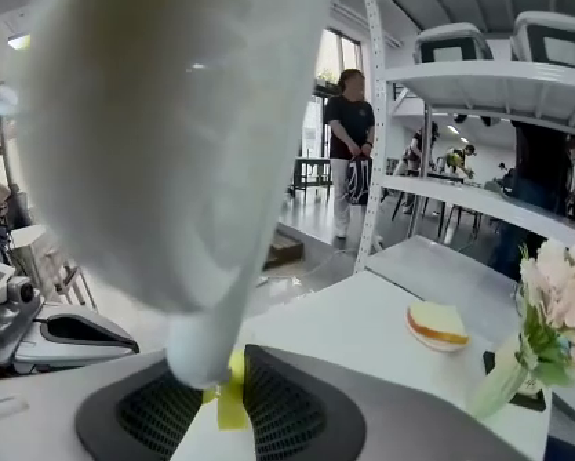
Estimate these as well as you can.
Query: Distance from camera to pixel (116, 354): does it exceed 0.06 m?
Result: yes
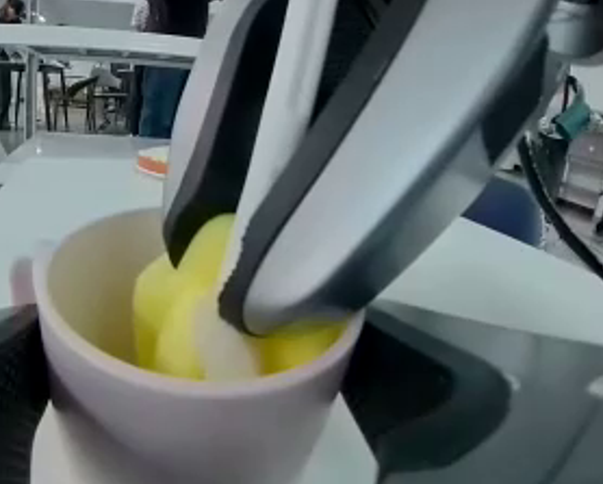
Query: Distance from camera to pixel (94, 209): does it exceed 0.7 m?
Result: no
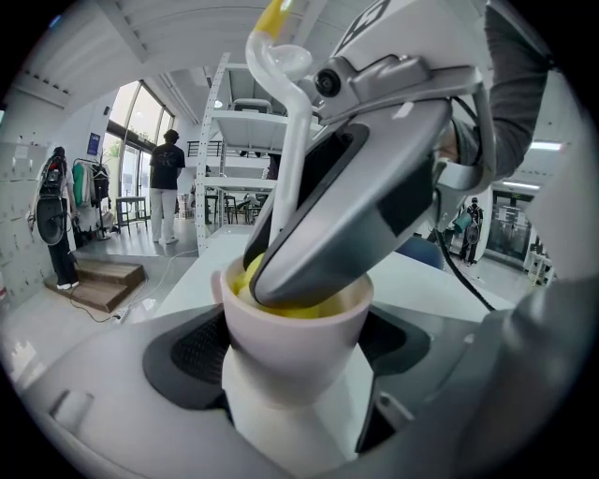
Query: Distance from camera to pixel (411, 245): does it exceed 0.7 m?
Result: no
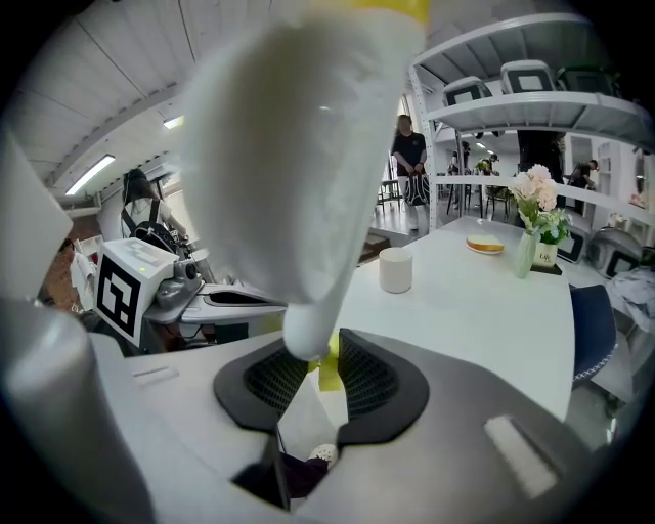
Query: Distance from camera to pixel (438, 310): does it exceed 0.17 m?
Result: yes
